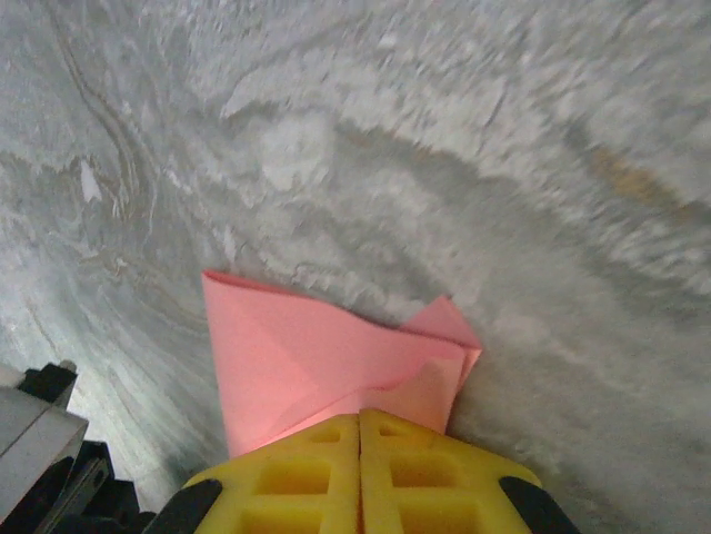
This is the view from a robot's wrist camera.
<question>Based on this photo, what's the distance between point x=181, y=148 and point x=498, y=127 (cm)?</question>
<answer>9</answer>
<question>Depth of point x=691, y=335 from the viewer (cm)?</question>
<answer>5</answer>
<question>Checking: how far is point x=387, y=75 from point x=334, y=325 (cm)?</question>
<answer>5</answer>
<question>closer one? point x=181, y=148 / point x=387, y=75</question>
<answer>point x=387, y=75</answer>
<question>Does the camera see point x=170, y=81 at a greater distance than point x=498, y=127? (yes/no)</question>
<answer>yes</answer>
